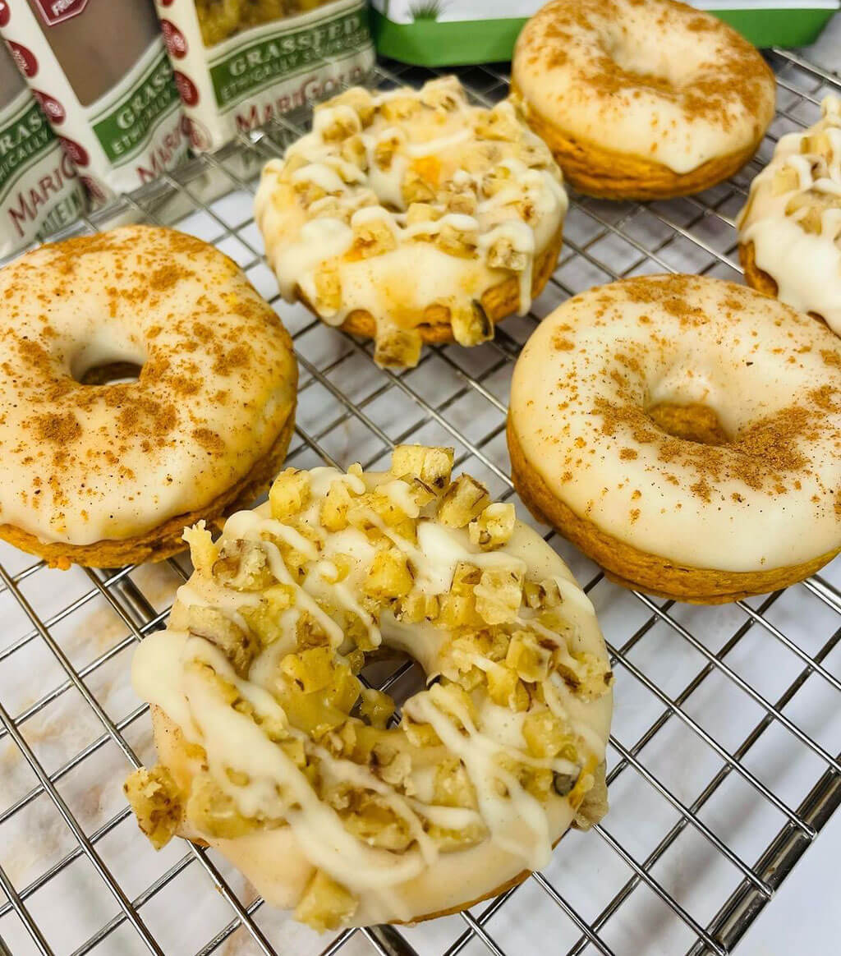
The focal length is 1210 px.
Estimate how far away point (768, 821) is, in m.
0.231
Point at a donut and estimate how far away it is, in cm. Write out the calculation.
Pixel: (336, 733)
Endpoints: (129, 779), (595, 625)
Size in the image = √((595 − 129)² + (779 − 625)²) = 491 px
Real size ≈ 8.2 cm
Distance from the camera = focal length × real size ÷ size in the image = 1210 × 8.2 ÷ 491 = 20.2 cm
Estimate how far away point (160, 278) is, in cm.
25.5
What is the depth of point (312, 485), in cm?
22.7
